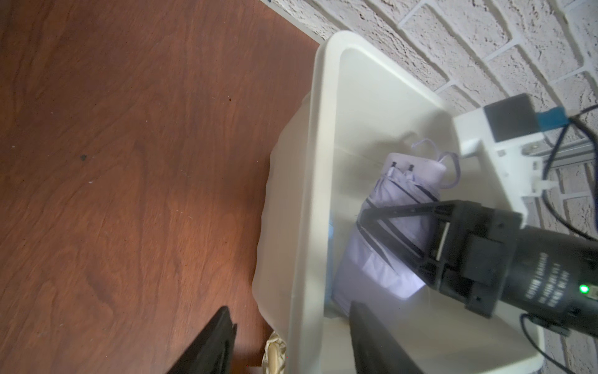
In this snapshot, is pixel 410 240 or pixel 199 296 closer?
pixel 410 240

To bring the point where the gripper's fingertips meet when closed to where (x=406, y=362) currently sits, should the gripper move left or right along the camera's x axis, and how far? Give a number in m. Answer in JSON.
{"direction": "right", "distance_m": 0.033}

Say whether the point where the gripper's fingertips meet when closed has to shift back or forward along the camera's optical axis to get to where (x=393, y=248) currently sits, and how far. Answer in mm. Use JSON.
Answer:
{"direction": "forward", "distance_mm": 88}

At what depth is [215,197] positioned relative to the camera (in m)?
0.224

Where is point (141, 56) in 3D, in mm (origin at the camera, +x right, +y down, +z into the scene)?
(-157, -131, 214)

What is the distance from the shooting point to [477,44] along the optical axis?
35.3cm

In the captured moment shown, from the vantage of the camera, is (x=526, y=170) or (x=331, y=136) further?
(x=526, y=170)

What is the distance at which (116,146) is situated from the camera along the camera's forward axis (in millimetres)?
190

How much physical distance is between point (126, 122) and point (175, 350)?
0.201 meters

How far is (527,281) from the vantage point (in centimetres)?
12.5

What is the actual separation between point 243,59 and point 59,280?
0.275 m

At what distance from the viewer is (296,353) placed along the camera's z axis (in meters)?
0.088

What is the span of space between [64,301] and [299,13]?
44.1cm

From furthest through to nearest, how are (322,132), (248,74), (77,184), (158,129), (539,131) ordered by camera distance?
(248,74)
(158,129)
(77,184)
(539,131)
(322,132)

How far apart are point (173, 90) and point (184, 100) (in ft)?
0.044

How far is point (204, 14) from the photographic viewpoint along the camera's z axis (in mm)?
257

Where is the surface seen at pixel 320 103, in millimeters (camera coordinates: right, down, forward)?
(14, -46, 115)

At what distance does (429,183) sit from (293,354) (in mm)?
167

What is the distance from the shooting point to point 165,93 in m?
0.219

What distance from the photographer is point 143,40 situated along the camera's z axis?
21.8 centimetres

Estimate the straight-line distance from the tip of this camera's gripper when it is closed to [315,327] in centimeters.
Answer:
1.1

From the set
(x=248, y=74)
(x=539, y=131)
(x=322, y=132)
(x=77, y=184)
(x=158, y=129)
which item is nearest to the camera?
(x=322, y=132)

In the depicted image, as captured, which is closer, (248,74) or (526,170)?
(526,170)

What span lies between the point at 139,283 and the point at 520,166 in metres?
0.317

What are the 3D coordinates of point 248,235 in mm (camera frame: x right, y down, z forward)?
(-51, 44, 232)

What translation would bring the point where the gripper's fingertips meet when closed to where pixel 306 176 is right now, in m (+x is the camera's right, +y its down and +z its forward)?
(0.006, -0.058, 0.011)

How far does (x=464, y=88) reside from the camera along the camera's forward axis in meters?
0.431
